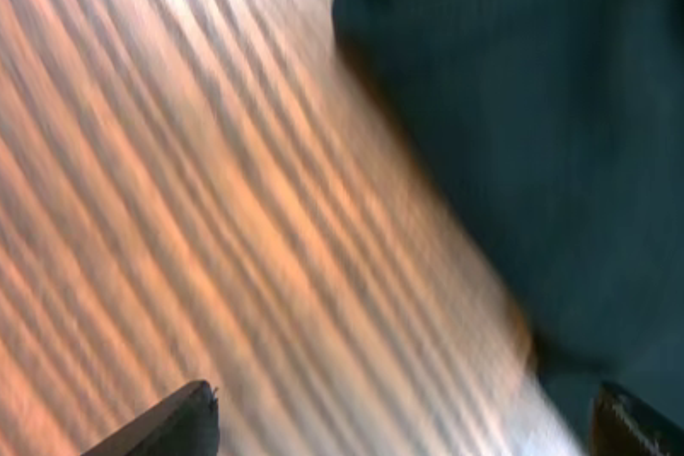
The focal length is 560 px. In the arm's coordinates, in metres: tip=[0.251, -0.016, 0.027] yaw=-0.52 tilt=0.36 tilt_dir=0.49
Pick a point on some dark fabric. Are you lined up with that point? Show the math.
Dark fabric: at (659, 69)
Going straight down, the gripper lands at: (371, 326)
Error right in the image ≈ 0.070 m
Error up in the image ≈ 0.063 m
Image right, in the arm's axes = (cos(yaw), sin(yaw)) = (cos(-0.52), sin(-0.52)) = (0.868, -0.497)
Image up, in the arm's axes = (-sin(yaw), cos(yaw)) = (0.497, 0.868)
Move = error right × image right + error up × image up = 0.070 × (0.868, -0.497) + 0.063 × (0.497, 0.868) = (0.092, 0.020) m
Goal = tip + move = (0.251, -0.016) + (0.092, 0.020) = (0.343, 0.004) m
Length of the move = √(0.092² + 0.020²) = 0.094 m
Lined up (within 0.02 m)? 0.094 ≥ 0.02, so no
